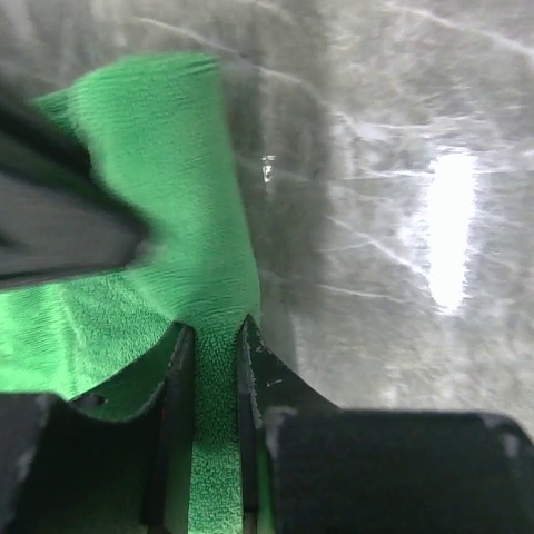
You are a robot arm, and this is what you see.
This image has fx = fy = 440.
Distance the end effector must still advance to come level with the green towel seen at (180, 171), in inches? Answer in a sentence.
Projected onto the approach axis, the distance from the fingertips to the green towel comes to 0.7 inches.
How far across, left or right, is the green towel from the jaws, in inches? Answer in a sentence.
The horizontal offset in the image from the tool tip to the green towel is 0.4 inches to the left.
